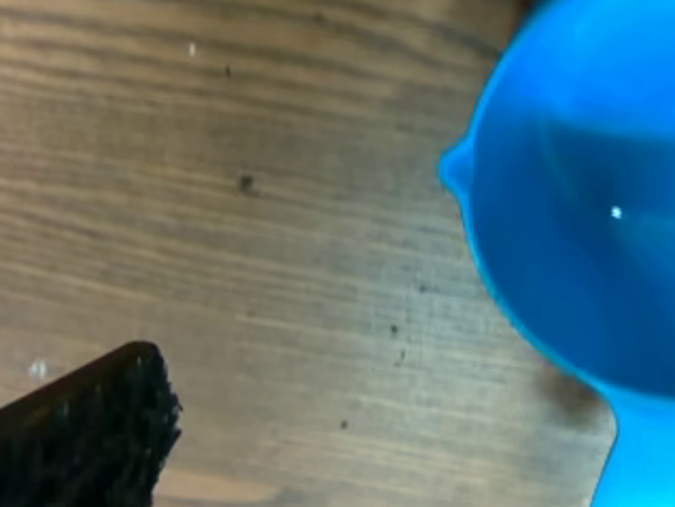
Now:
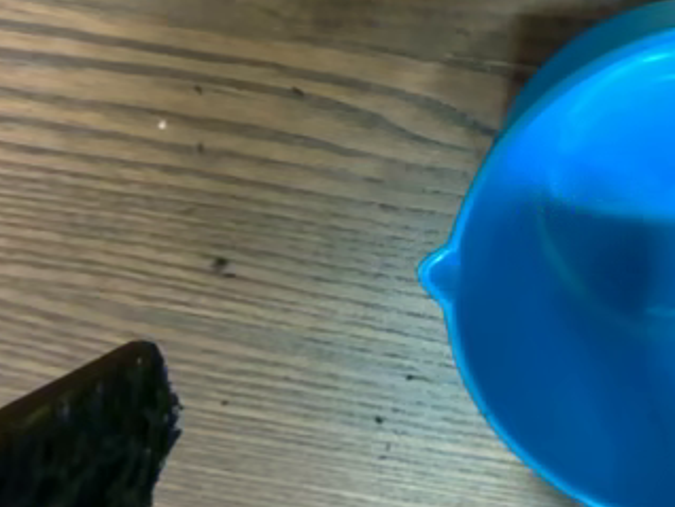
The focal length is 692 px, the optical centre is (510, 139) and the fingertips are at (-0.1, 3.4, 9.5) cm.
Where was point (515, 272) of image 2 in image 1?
[521, 180]
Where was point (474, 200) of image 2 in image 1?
[485, 104]
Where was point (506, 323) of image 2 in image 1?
[514, 224]
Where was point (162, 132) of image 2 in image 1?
[192, 57]
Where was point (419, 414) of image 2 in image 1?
[431, 324]
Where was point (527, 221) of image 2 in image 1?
[532, 131]
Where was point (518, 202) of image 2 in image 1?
[524, 112]
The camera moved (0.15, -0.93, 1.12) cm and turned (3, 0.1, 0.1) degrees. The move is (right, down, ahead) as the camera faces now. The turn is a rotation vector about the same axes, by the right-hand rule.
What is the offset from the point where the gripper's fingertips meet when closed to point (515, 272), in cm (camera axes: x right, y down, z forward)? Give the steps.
In image 1: (521, 180)
Lens distortion: small
With the camera's turn undone = (521, 180) rotated by (-3, -0.1, -0.1) degrees = (520, 216)
Shift in y = 216 - 272 = -56 px
Pixels from centre = 216 - 139 = 77 px
Depth = (focal length * move down - pixels from centre * move ahead) / shift = (692 * (-0.93) - 77 * 1.12) / (-56) = (-643.56 - 86.24) / (-56) = -729.8 / (-56) = 13.0 cm
Right of the camera = (x - centre x) * depth / focal length = (515 - 510) * 13.0 / 692 = 0.1 cm
Down from the camera = (y - centre y) * depth / focal length = (272 - 139) * 13.0 / 692 = 2.5 cm
Offset = (right, down, depth) - fingertips = (0.1, 2.5, 13.0) - (-0.1, 3.4, 9.5) = (0.2, -0.9, 3.5) cm
Between the fingers? no
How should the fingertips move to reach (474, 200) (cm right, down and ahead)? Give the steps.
In image 1: (485, 104)
Lens distortion: small
With the camera's turn undone = (485, 104) rotated by (-3, -0.1, -0.1) degrees = (484, 140)
Shift in y = 140 - 200 = -60 px
Pixels from centre = 140 - 139 = 1 px
Depth = (focal length * move down - pixels from centre * move ahead) / shift = (692 * (-0.93) - 1 * 1.12) / (-60) = (-643.56 - 1.12) / (-60) = -644.68 / (-60) = 10.7 cm
Right of the camera = (x - centre x) * depth / focal length = (474 - 510) * 10.7 / 692 = -0.6 cm
Down from the camera = (y - centre y) * depth / focal length = (200 - 139) * 10.7 / 692 = 0.9 cm
Offset = (right, down, depth) - fingertips = (-0.6, 0.9, 10.7) - (-0.1, 3.4, 9.5) = (-0.5, -2.5, 1.2) cm
Between the fingers? no
